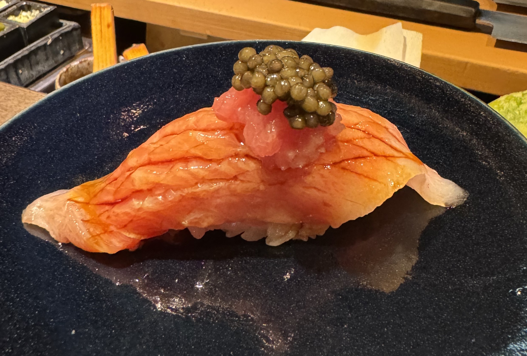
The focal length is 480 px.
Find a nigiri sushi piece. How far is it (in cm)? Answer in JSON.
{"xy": [243, 179], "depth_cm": 9.0}
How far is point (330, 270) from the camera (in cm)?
9.1
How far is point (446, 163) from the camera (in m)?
0.102
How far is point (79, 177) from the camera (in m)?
0.099
